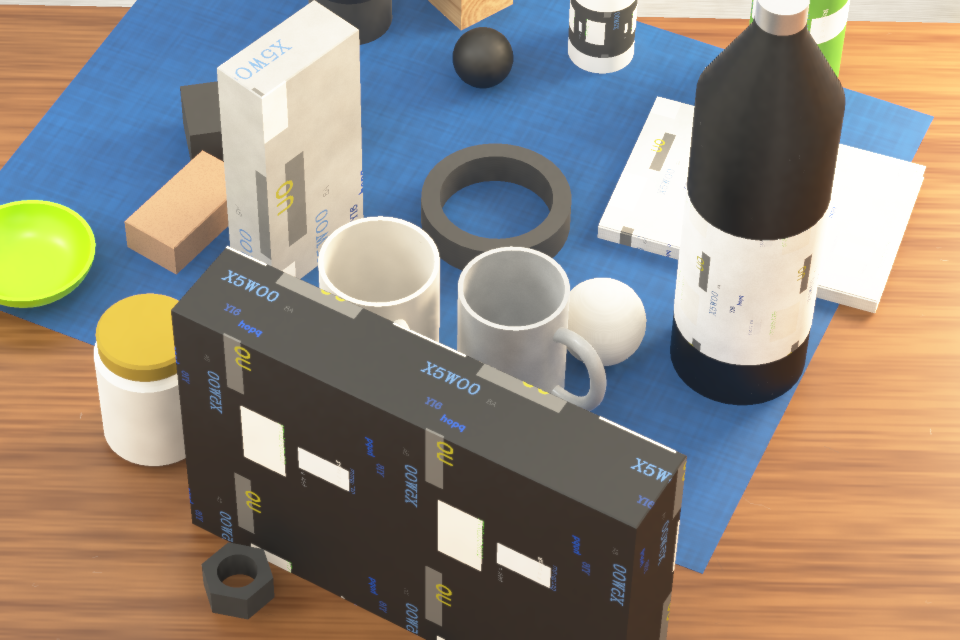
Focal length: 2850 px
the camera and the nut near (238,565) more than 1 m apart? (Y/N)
Y
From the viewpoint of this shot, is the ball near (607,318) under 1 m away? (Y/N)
N
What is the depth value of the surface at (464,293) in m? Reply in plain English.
Somewhere near 1.77 m.
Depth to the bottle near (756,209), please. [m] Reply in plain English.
It's roughly 1.68 m from the lens.
